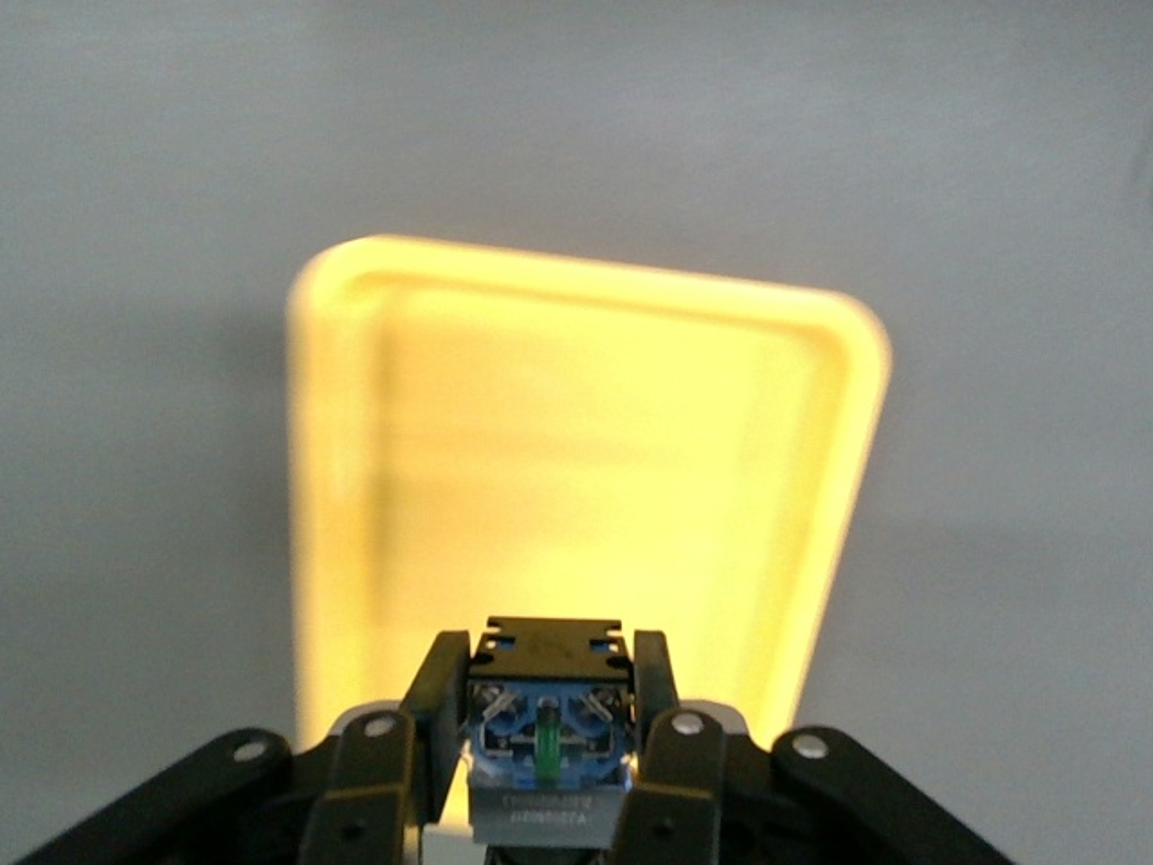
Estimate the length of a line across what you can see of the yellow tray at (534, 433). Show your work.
True size ≈ 27.2 cm
Opposite edges: (294, 491), (854, 491)
Size in pixels = 854 − 294 = 560 px
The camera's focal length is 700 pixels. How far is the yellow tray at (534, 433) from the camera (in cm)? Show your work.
Distance = focal length × true size / size in pixels = 700 × 27.2 / 560 = 34.0 cm
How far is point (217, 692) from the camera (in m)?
0.413
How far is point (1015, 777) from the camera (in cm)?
42.0
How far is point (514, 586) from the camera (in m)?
0.382
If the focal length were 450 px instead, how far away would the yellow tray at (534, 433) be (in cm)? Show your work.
Distance = focal length × true size / size in pixels = 450 × 27.2 / 560 = 21.9 cm
